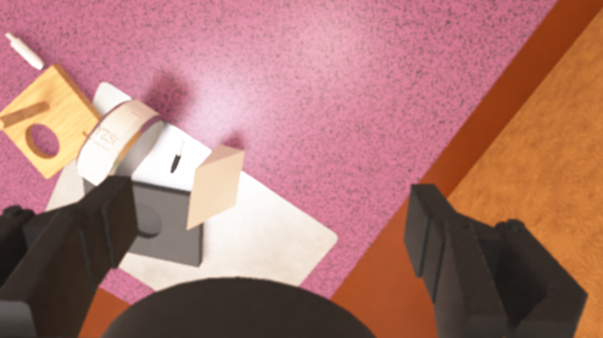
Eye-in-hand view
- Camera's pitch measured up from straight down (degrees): 27
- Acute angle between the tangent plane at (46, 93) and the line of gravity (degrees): 90
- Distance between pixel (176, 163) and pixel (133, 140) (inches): 3.1
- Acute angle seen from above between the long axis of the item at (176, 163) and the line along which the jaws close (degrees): 66
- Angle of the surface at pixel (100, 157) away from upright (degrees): 80
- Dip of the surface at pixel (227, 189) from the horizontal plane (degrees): 65
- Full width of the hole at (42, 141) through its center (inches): 1.6
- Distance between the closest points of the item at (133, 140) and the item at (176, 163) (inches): 0.8
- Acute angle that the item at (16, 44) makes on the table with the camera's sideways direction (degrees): 46
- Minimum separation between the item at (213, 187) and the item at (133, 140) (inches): 2.1
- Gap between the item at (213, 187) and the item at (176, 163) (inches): 1.3
